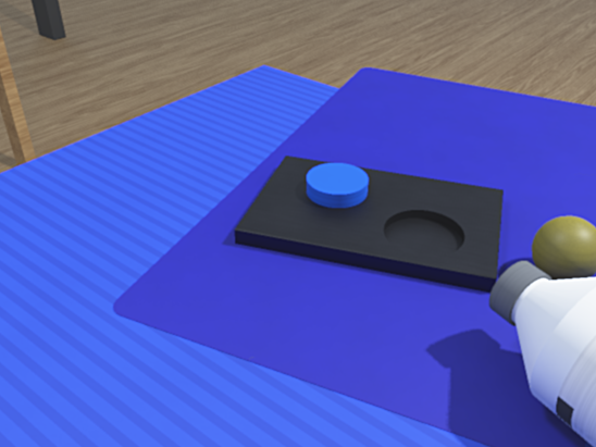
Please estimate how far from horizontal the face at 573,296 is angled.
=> 42°.
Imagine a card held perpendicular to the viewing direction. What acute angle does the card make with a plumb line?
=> 35°.
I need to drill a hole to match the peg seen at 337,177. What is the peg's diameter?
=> 0.04 metres.
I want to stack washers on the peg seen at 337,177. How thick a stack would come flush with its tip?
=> 0.01 metres.
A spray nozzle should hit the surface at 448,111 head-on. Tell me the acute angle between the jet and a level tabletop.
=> 90°.
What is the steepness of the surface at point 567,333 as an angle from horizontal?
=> 51°.
